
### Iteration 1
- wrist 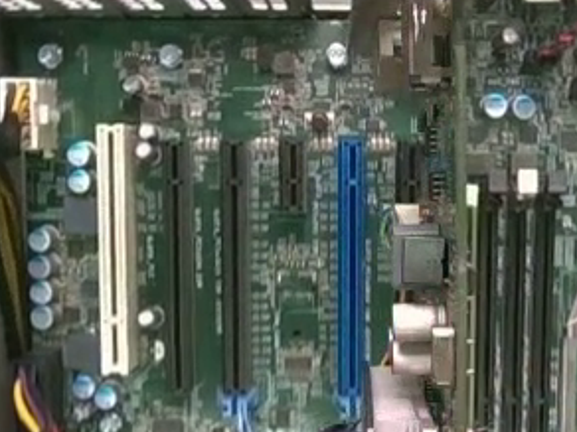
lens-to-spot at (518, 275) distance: 27.0 cm
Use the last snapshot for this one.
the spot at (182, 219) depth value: 27.6 cm

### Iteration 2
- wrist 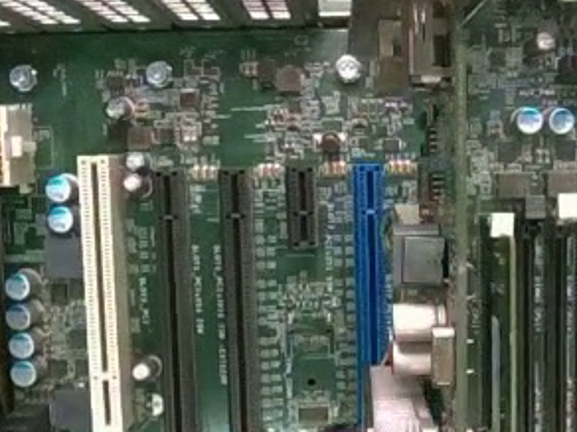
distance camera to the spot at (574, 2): 22.2 cm
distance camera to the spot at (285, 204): 24.6 cm

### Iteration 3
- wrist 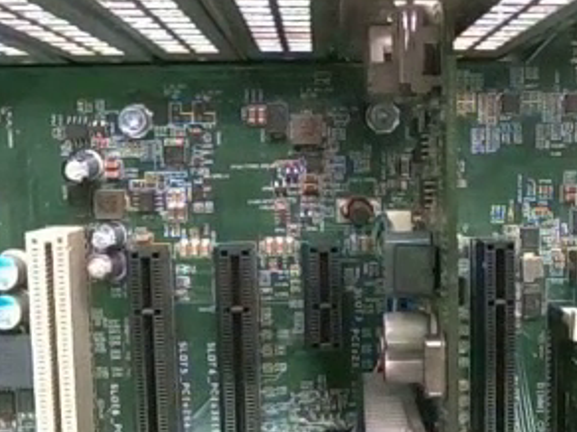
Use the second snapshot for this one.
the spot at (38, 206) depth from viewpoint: 25.0 cm
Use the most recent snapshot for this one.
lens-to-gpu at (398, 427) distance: 13.3 cm
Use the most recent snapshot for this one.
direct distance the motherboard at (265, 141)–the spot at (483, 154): 5.2 cm
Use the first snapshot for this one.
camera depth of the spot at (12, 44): 28.0 cm
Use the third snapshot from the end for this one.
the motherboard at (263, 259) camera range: 28.0 cm
